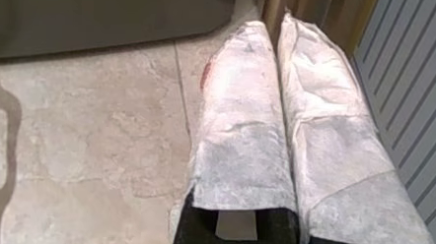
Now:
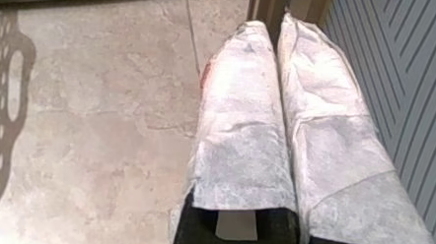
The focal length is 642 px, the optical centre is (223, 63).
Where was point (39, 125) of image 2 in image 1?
[18, 195]
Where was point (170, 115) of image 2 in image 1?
[158, 181]
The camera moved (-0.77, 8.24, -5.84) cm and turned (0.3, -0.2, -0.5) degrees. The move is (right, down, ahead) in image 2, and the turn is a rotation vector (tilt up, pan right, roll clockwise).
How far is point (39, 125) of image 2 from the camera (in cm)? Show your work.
Match in image 1: (18, 195)
Lens distortion: small
Corrected for the turn = (18, 195) rotated by (-0.3, 0.2, 0.5) degrees = (19, 197)
Parallax in y = 197 - 125 = 72 px
Pixels from centre = 197 - 63 = 134 px
Depth = (focal length * move down - pixels from centre * move ahead) / parallax = (642 * 8.24 - 134 * (-5.84)) / 72 = (5290.08 - (-782.56)) / 72 = 6072.64 / 72 = 84.3 cm
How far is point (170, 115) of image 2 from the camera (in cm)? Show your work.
Match in image 1: (158, 181)
Lens distortion: small
Corrected for the turn = (158, 181) rotated by (-0.3, 0.2, 0.5) degrees = (159, 184)
Parallax in y = 184 - 115 = 69 px
Pixels from centre = 184 - 63 = 121 px
Depth = (focal length * move down - pixels from centre * move ahead) / parallax = (642 * 8.24 - 121 * (-5.84)) / 69 = (5290.08 - (-706.64)) / 69 = 5996.72 / 69 = 86.9 cm
